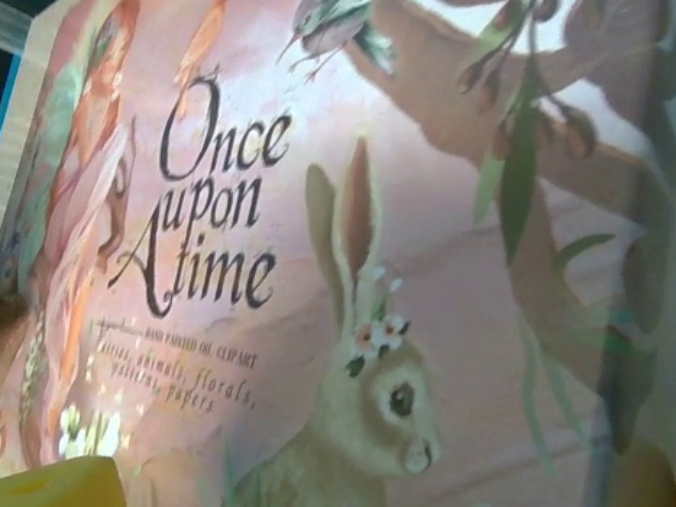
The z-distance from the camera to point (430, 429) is 7.6 centimeters.
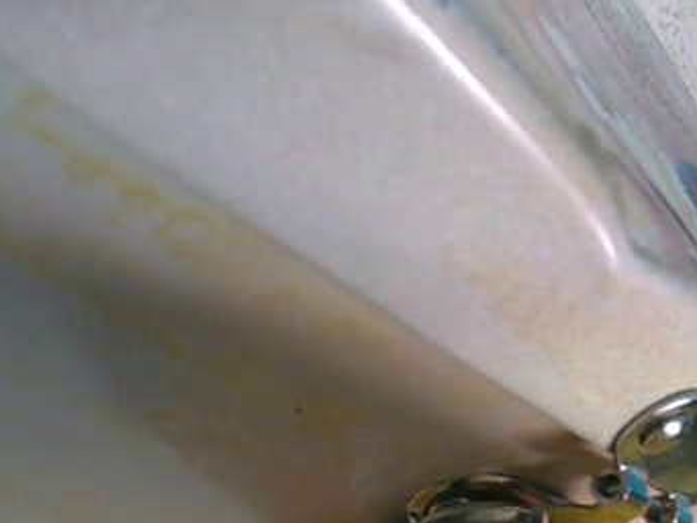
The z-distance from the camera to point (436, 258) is 4.8 centimeters.
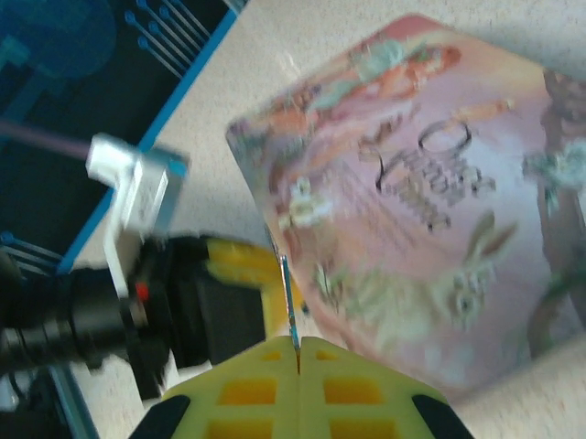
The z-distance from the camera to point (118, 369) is 42.1 centimeters.
